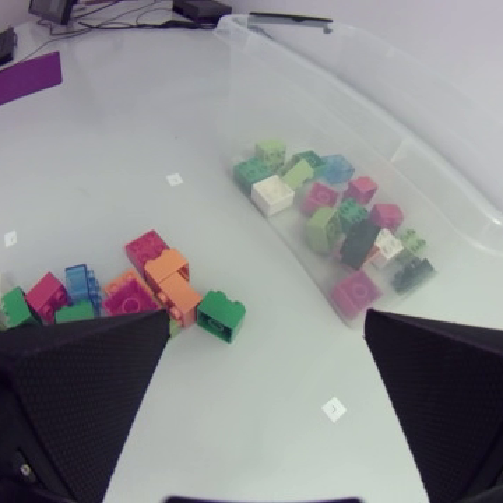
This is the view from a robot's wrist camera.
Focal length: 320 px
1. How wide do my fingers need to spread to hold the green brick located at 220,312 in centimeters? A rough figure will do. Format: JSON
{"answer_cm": 3}
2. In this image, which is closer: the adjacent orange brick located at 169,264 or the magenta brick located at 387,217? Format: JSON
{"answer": "magenta brick"}
